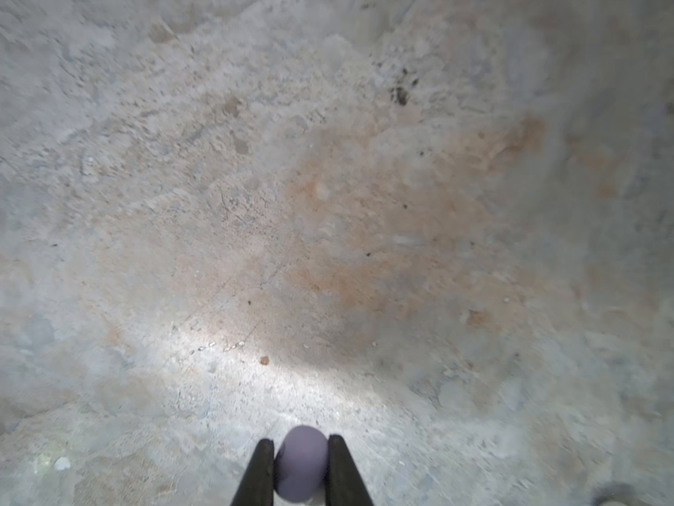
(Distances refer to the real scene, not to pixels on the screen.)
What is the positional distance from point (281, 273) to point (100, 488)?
0.14 metres

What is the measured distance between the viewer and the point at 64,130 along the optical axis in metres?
0.11

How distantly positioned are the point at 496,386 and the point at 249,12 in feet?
0.54

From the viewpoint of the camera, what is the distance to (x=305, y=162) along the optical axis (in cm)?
11.8

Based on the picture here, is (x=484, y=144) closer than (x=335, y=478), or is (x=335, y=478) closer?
(x=335, y=478)

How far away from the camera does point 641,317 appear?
0.433 feet

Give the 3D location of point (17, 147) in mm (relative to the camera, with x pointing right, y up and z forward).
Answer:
(-129, 41, 111)

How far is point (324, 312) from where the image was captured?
12.5cm

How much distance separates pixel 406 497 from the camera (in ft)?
0.45

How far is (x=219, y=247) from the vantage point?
120 millimetres

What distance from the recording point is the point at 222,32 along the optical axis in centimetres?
11.1

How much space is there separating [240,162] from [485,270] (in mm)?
102

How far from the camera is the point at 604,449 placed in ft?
0.45

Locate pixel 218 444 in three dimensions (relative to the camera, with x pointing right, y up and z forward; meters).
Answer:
(-0.055, -0.083, 0.130)

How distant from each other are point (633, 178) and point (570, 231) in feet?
0.08

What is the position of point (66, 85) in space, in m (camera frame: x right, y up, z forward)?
(-0.104, 0.061, 0.109)

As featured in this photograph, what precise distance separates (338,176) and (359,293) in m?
0.04

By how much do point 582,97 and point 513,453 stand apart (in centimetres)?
13.0

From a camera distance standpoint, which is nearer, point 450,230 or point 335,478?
point 335,478

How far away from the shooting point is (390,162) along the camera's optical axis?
0.393 ft
